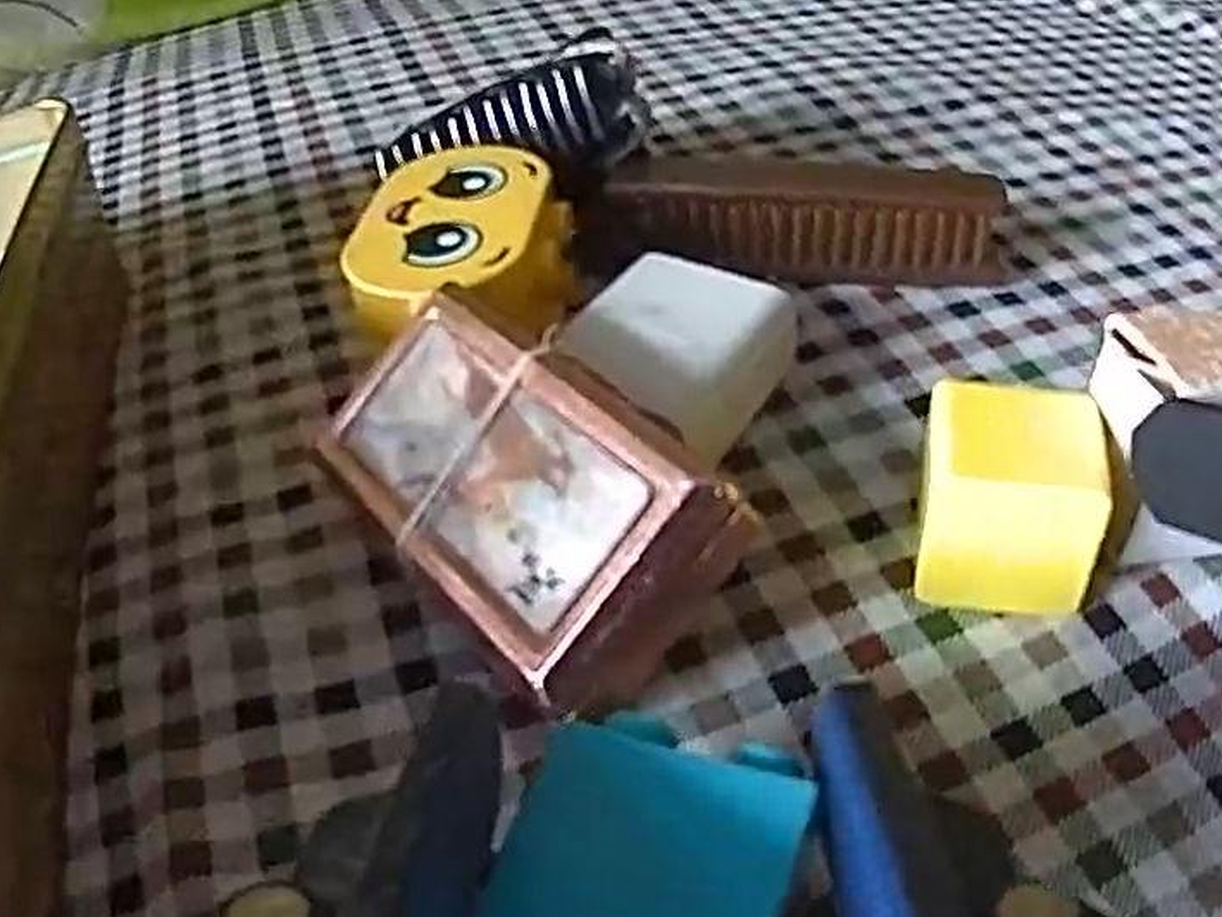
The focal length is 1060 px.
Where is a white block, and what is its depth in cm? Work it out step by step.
Pixel: (686, 338)
Opposite edges: (617, 279), (768, 396)
Size in the image = √((768 - 617)² + (396 - 279)²) = 191 px
Actual size ≈ 3.8 cm
Distance from the camera = focal length · actual size / size in the image = 1060 · 3.8 / 191 = 21.1 cm
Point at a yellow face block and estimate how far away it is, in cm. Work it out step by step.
Pixel: (476, 221)
Opposite edges: (345, 244), (565, 241)
Size in the image = √((565 - 345)² + (244 - 241)²) = 220 px
Actual size ≈ 4.5 cm
Distance from the camera = focal length · actual size / size in the image = 1060 · 4.5 / 220 = 21.7 cm
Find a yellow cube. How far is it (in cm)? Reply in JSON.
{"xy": [1012, 462], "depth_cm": 15.4}
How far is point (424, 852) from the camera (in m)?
0.086
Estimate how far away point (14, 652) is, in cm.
13.9
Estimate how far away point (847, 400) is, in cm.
21.0
